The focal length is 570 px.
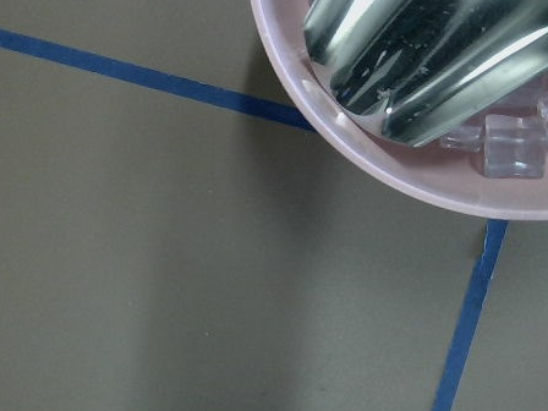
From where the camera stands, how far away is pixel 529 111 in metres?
0.247

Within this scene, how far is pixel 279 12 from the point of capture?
22.1cm

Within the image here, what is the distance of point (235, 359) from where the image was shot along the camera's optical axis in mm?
322

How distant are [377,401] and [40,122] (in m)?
0.243

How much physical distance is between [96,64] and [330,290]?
180mm

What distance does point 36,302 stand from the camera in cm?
33.3

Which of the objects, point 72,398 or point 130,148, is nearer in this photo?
point 130,148

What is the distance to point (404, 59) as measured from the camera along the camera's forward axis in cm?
22.9

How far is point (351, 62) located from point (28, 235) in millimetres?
212

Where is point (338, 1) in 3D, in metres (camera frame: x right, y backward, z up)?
(0.026, -0.225, 0.083)

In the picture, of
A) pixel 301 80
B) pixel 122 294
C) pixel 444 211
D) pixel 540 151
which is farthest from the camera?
pixel 122 294

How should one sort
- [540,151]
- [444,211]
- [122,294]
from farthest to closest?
1. [122,294]
2. [444,211]
3. [540,151]

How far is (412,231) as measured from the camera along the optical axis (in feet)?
0.989

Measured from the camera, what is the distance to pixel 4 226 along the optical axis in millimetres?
330

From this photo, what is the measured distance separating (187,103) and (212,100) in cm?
1.4

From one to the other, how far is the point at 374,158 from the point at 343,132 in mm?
16

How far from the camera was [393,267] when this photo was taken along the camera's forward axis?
12.00 inches

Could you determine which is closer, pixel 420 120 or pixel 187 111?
pixel 420 120

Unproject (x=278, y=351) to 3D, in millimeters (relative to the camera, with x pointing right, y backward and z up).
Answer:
(2, -318, -80)

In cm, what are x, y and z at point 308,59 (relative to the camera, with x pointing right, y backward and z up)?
(1.5, -23.5, 6.2)

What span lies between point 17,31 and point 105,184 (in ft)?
0.327

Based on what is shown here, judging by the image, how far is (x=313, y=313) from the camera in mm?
313

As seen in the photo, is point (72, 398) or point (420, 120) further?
point (72, 398)
